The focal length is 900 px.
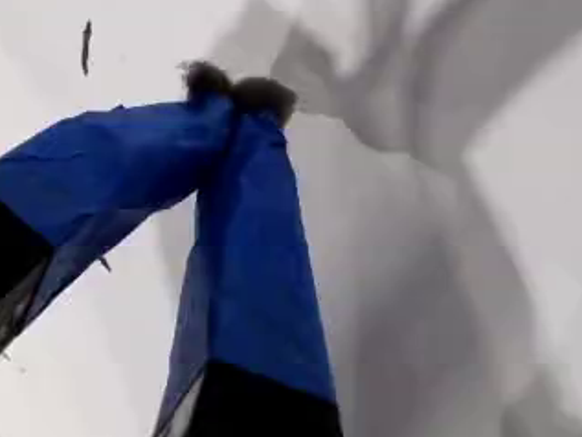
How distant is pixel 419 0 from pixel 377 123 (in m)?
0.022

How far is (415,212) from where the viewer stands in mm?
162

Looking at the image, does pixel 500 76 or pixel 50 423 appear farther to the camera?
pixel 50 423

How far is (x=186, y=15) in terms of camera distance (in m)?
0.177

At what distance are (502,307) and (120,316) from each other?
3.36 inches

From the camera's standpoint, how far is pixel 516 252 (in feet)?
0.507

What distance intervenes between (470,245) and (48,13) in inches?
4.10

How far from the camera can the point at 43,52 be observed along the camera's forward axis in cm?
19.8

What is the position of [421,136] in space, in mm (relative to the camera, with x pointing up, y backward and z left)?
(14, -158, -22)

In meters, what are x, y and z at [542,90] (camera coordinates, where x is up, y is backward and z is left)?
(0.020, -0.147, -0.040)

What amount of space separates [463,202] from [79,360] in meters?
0.101

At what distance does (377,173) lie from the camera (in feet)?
0.537

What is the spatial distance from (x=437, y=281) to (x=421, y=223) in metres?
0.011

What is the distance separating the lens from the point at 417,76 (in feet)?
0.514

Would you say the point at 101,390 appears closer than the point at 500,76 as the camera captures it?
No

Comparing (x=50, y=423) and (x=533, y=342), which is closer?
(x=533, y=342)

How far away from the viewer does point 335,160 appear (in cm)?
16.7

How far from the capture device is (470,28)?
0.151 metres

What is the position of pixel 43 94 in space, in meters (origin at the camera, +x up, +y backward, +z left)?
(0.028, -0.200, 0.056)

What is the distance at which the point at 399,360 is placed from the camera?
169 mm
